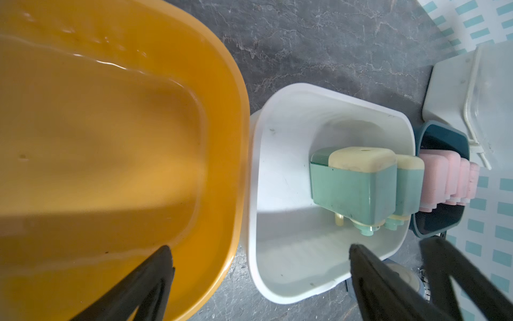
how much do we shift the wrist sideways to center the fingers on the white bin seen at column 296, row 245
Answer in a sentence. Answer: The left-right offset of the white bin seen at column 296, row 245 with respect to the end effector is 4.4 cm right.
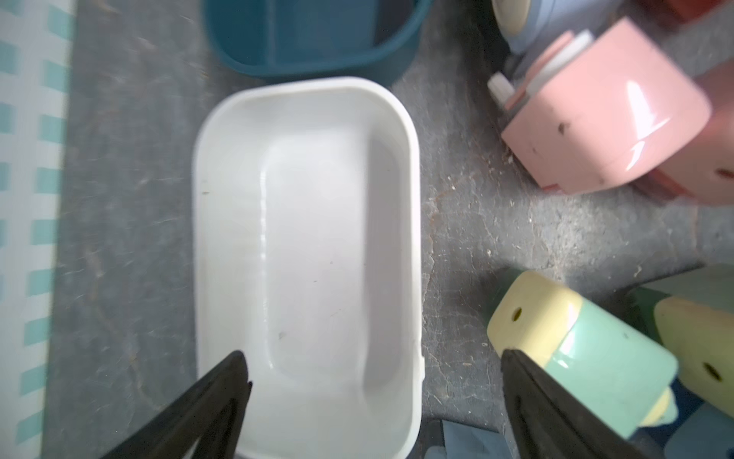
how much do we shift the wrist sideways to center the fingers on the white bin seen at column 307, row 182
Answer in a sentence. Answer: The left-right offset of the white bin seen at column 307, row 182 with respect to the end effector is 5.8 cm left.
